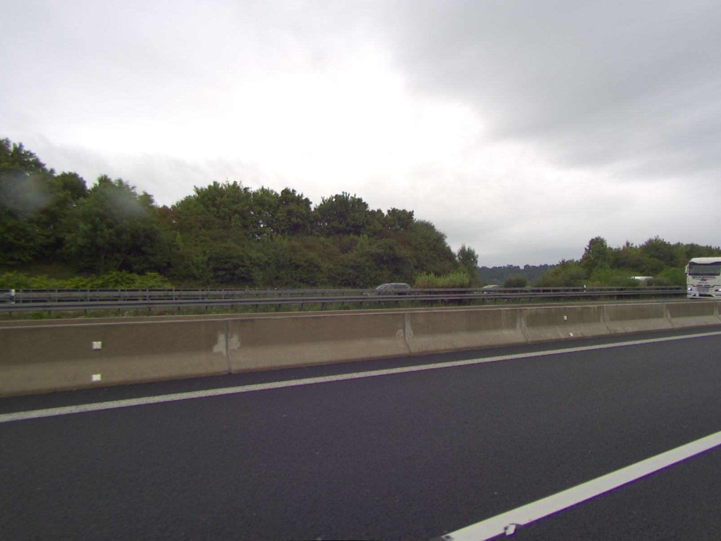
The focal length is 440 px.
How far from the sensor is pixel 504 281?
36553 mm

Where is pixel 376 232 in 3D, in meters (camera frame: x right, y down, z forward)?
(2.05, -4.91, 59.99)

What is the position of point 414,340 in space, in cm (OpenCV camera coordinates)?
(106, 133, 881)

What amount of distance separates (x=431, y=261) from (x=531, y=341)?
51.2 m

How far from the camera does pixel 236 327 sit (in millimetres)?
6941

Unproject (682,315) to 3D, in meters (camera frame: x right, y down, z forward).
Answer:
(10.58, 1.42, 15.07)

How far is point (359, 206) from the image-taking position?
60.2 metres

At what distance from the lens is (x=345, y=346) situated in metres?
7.93

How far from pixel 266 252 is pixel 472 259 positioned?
36180mm

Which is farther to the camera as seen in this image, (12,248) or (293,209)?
(293,209)

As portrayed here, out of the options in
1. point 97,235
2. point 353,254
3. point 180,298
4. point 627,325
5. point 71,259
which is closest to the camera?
point 627,325

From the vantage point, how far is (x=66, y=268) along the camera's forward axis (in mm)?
38038

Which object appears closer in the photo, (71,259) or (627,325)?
(627,325)

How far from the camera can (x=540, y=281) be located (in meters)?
38.3

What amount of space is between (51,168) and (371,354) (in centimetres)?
4458

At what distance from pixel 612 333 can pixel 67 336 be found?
12275 mm

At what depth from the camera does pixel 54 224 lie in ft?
128

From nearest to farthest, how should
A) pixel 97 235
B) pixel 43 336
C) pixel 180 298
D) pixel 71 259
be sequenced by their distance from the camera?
pixel 43 336 < pixel 180 298 < pixel 97 235 < pixel 71 259

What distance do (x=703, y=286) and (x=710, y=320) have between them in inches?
1088

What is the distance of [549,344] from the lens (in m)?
9.83

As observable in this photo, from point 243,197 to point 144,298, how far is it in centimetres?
3481

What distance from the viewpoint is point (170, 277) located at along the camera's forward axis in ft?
136

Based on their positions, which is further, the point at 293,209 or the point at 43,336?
the point at 293,209
